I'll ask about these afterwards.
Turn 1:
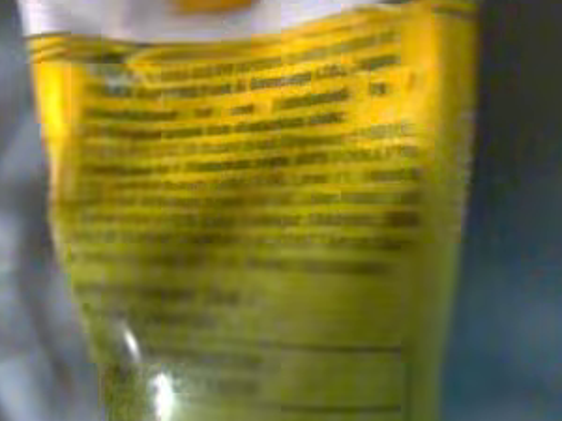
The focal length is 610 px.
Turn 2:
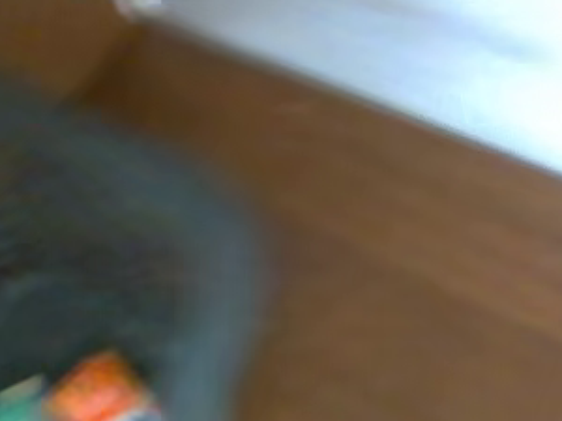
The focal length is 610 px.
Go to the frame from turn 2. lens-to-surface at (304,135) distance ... 606 mm
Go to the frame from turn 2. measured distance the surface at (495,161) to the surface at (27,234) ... 419 mm
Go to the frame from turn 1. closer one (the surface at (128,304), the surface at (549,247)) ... The surface at (128,304)
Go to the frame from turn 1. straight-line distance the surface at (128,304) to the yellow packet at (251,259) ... 15 mm
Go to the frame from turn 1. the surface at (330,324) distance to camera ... 64 mm
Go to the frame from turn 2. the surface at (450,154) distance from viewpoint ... 582 mm
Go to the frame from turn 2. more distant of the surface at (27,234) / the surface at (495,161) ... The surface at (495,161)
